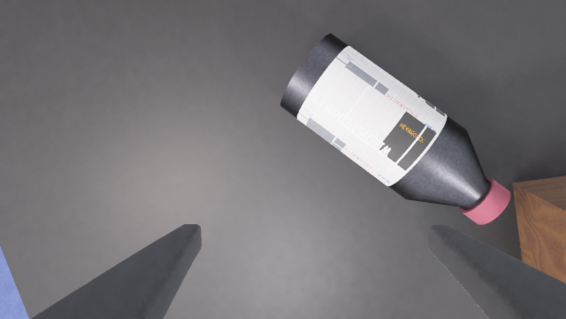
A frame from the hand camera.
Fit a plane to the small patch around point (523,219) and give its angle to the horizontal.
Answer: 90°.
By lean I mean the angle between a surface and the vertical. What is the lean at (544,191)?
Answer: 0°.
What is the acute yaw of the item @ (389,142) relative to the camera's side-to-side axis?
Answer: 36°.
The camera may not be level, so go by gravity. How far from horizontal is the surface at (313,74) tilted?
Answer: 3°.
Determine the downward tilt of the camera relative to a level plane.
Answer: 74°.
